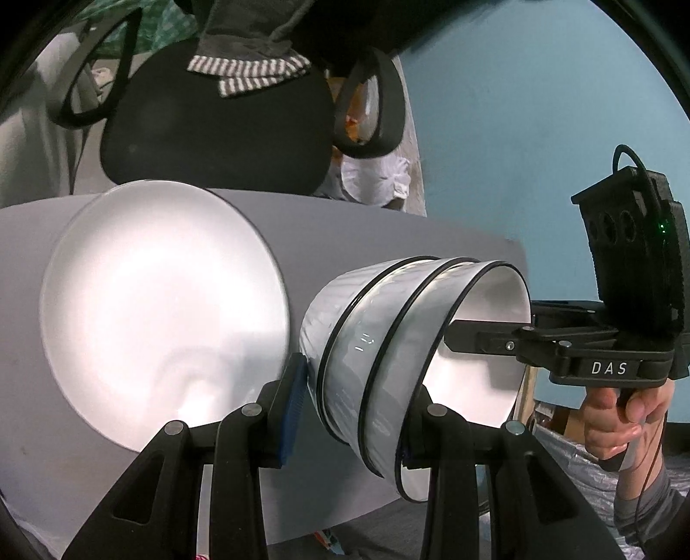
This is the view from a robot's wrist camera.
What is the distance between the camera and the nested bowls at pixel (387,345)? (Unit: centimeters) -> ~8.1 cm
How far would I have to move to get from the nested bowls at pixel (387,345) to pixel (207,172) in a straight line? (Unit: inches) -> ~16.4 in
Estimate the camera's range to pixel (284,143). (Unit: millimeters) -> ~424 mm
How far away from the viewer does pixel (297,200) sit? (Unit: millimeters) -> ~212 mm
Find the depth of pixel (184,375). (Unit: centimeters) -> ~15.8 cm
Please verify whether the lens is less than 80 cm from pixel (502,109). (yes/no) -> Yes
